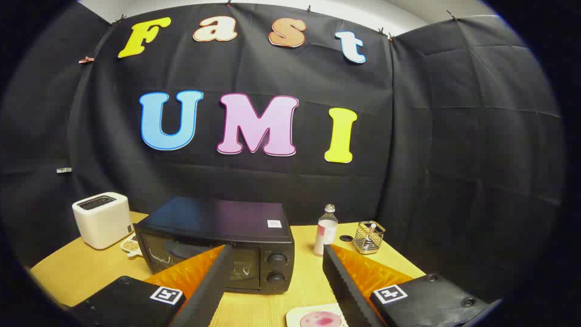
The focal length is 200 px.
From the camera, how far is the toaster oven seen at column 215, row 240?

About 307 mm.

From the camera, how far is the bottle seen at column 326, row 231?

About 562 mm.

From the camera, how far is pixel column 271, row 251?

About 327 mm.

